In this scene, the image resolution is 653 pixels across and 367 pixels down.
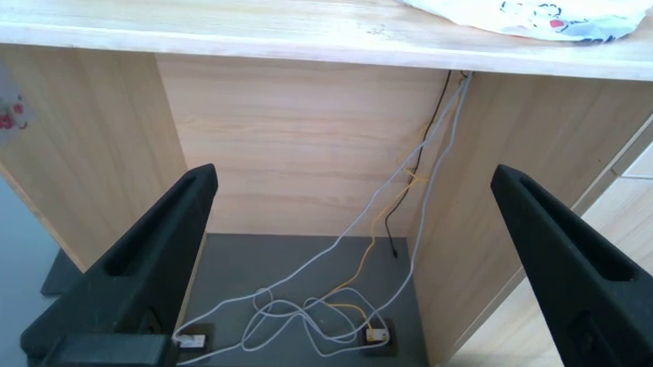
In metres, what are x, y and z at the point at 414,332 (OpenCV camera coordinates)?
(0.267, 0.457, 1.097)

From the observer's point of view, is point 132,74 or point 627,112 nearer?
point 627,112

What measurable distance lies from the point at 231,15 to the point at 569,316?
1.210 ft

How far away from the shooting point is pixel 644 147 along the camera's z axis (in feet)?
1.385

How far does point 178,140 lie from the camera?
3.314 ft

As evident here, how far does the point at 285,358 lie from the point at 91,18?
3.188 feet

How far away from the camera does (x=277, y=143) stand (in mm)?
1029

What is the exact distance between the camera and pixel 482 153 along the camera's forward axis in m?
0.784

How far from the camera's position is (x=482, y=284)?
2.526 ft

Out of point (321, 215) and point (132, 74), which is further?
point (321, 215)

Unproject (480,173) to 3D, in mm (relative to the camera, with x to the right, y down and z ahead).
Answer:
(336, -20, 791)

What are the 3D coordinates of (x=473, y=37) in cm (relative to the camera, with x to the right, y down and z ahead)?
(14.4, -14.3, 35.7)

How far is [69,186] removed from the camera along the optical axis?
1.910 ft

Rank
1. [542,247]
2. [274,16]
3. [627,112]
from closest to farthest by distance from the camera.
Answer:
[542,247], [274,16], [627,112]

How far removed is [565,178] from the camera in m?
0.540

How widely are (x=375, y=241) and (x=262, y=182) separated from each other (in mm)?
456

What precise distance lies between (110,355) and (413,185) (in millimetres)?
1099

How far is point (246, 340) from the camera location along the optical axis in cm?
106.8

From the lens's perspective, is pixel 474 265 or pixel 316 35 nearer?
pixel 316 35

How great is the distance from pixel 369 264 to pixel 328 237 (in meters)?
0.175

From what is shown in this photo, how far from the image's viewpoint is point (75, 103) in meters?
0.587

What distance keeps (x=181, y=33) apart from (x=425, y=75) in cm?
68.0

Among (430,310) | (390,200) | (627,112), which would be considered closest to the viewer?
(627,112)
